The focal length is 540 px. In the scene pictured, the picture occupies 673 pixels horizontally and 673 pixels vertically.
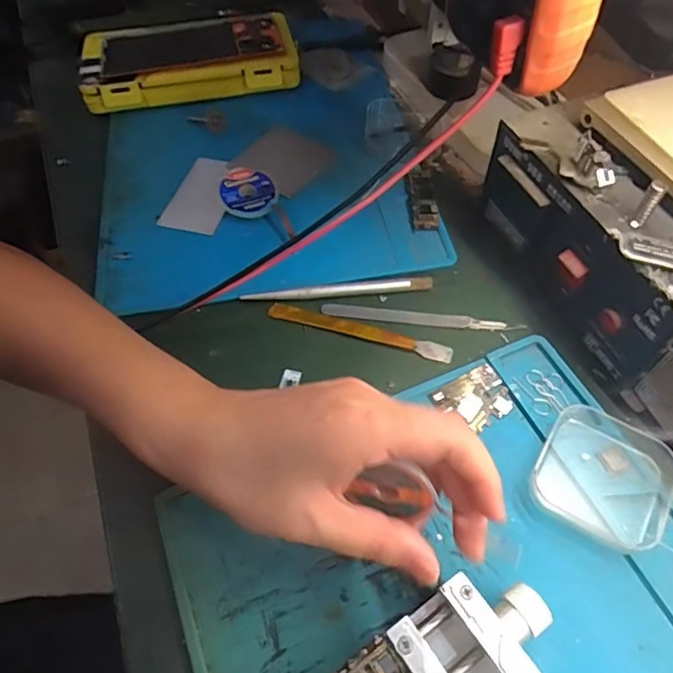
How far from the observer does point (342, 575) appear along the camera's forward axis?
10.56 inches

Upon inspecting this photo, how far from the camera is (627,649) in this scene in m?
0.248

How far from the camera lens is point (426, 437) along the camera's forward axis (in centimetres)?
21.7

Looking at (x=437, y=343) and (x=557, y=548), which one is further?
(x=437, y=343)

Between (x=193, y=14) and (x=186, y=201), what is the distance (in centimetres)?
25.7

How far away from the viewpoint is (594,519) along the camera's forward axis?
27.7 centimetres

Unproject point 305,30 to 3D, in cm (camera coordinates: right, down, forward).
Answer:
(-3.1, -31.0, 54.2)

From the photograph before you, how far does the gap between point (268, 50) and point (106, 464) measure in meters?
0.377

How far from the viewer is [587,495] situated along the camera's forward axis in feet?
0.931

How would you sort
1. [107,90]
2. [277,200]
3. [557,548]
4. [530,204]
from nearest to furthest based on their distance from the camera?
[557,548]
[530,204]
[277,200]
[107,90]

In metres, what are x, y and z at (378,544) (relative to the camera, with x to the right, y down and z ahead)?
(0.018, 0.087, 0.229)

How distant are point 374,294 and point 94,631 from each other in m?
0.386

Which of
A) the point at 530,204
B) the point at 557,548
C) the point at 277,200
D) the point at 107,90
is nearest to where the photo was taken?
the point at 557,548

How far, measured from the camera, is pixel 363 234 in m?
0.398

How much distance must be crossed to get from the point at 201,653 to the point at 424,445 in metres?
0.143

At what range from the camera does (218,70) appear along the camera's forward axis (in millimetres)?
471

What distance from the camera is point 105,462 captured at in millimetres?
300

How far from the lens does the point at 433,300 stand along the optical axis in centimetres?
36.4

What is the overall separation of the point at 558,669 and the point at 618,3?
17.69 inches

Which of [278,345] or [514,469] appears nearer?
[514,469]

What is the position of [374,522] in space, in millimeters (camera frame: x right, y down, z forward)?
(16, 78, 229)

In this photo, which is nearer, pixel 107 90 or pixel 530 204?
pixel 530 204

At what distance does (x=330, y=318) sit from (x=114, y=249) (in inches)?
6.62
